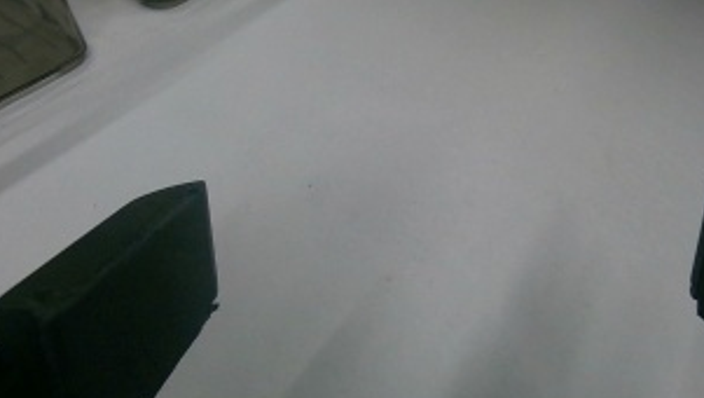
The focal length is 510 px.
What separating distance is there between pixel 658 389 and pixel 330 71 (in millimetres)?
148

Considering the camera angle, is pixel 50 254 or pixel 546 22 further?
pixel 546 22

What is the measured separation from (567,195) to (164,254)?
13.3 cm

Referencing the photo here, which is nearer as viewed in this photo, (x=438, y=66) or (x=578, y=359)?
(x=578, y=359)

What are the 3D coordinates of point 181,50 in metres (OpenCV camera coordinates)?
(-0.064, -0.057, 0.198)

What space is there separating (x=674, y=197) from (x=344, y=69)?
0.128 m

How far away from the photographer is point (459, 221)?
6.18 inches

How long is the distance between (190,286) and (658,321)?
0.128 metres

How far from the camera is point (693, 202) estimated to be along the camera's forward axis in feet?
0.537

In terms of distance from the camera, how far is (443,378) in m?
0.129

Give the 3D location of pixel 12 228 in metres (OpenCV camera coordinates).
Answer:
(-0.093, 0.008, 0.151)

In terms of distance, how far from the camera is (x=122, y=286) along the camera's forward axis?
0.218ft

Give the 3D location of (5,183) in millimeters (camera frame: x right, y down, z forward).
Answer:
(-101, -5, 160)

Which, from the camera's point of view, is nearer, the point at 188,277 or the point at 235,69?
the point at 188,277

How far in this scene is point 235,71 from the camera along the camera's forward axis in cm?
19.2

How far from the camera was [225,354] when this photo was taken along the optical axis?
13.2 cm

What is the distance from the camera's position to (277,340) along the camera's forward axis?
13.4 cm

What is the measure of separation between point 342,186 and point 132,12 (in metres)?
0.120

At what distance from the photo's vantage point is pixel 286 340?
13.4 centimetres

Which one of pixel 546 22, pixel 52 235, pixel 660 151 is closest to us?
pixel 52 235

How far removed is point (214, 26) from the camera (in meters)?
0.207

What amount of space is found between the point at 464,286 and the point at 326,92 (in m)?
0.088

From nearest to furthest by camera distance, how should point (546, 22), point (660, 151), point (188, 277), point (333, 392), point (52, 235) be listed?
point (188, 277)
point (333, 392)
point (52, 235)
point (660, 151)
point (546, 22)
